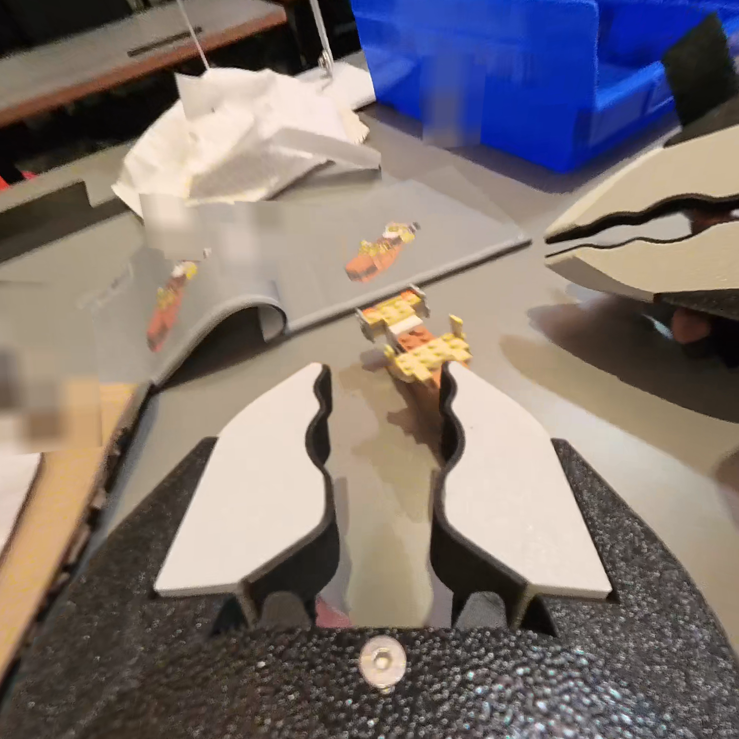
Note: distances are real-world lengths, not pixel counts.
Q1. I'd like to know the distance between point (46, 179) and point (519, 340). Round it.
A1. The direct distance between point (46, 179) and point (519, 340) works out to 60 cm.

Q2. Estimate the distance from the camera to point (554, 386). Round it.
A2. Along the camera's viewing axis, point (554, 386) is 20 cm out.

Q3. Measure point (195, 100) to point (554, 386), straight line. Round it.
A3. distance from point (195, 100) to point (554, 386) is roughly 40 cm

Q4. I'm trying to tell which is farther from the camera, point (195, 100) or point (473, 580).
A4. Of point (195, 100) and point (473, 580), the one sitting further away is point (195, 100).

